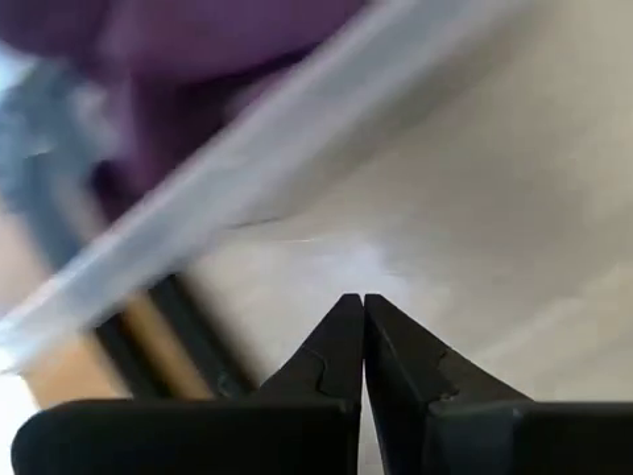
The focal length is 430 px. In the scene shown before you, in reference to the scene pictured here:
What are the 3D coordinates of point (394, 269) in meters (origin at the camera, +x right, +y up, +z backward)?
(0.041, -0.017, -0.221)

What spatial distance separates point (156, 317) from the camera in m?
0.27

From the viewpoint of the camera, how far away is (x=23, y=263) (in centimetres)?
33.0

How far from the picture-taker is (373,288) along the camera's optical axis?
0.23 metres

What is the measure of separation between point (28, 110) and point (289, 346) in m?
0.25

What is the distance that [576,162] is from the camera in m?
0.18

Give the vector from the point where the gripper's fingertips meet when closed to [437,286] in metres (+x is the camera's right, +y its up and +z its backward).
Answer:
(0.048, -0.005, -0.104)

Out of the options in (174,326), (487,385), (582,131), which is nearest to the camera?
(487,385)

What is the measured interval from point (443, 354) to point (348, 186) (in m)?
0.16

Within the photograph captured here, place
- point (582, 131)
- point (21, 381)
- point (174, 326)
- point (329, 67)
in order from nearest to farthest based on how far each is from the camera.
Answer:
1. point (582, 131)
2. point (329, 67)
3. point (174, 326)
4. point (21, 381)

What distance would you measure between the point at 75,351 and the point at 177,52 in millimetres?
221

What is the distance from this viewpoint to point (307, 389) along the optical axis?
0.197ft

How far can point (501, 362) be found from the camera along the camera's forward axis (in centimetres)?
20.4

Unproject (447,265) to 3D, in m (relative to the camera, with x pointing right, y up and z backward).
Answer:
(0.065, -0.014, -0.210)

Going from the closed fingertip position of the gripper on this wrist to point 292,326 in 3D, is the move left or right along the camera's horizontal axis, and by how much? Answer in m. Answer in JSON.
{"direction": "left", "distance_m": 0.027}

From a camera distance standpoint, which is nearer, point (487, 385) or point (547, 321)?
point (487, 385)

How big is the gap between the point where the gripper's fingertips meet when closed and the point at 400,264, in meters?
0.12

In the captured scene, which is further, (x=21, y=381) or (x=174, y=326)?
(x=21, y=381)

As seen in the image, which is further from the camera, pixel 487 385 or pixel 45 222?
pixel 45 222

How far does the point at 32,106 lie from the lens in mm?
300

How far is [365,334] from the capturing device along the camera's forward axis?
8.5 centimetres

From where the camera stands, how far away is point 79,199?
290mm

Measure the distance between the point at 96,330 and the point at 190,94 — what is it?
0.554 ft

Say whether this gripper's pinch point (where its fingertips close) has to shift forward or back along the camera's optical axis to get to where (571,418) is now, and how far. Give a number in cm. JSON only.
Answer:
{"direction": "back", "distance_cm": 7.5}

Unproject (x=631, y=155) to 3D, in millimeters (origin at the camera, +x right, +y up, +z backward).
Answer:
(134, 35, -177)

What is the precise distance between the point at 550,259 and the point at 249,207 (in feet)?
0.52

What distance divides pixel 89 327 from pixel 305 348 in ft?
0.91
